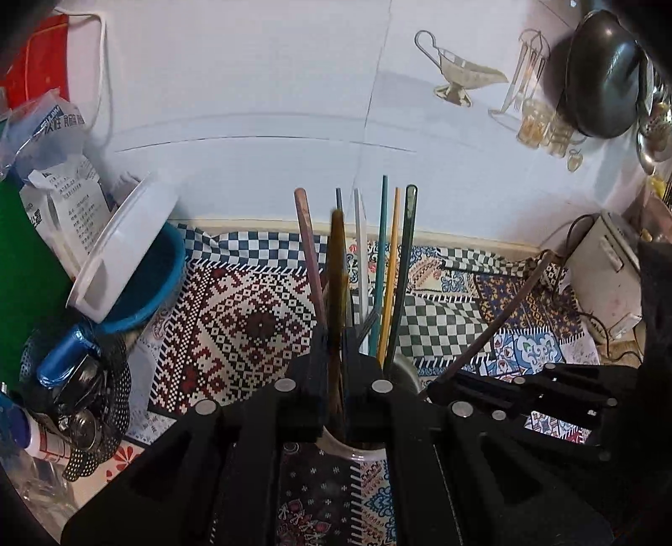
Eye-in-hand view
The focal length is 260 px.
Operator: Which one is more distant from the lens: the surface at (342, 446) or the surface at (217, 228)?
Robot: surface at (217, 228)
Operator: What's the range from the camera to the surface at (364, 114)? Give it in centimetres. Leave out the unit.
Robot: 25.4
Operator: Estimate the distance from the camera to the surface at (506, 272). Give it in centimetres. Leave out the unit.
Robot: 42.3
